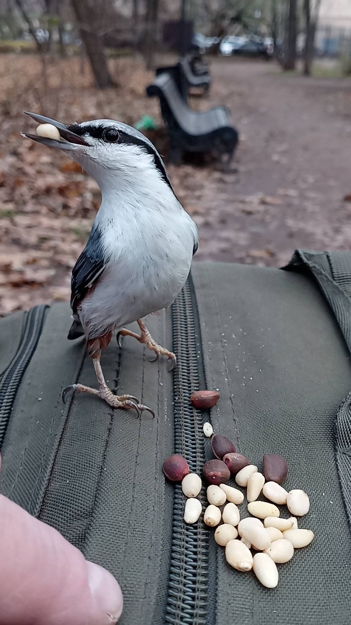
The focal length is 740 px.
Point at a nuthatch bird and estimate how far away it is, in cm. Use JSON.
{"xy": [123, 240], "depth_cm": 27.5}
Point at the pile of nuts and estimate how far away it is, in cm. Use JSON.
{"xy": [228, 500], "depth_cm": 27.5}
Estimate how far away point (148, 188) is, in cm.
28.1
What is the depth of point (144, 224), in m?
0.28
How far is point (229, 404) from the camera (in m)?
0.31
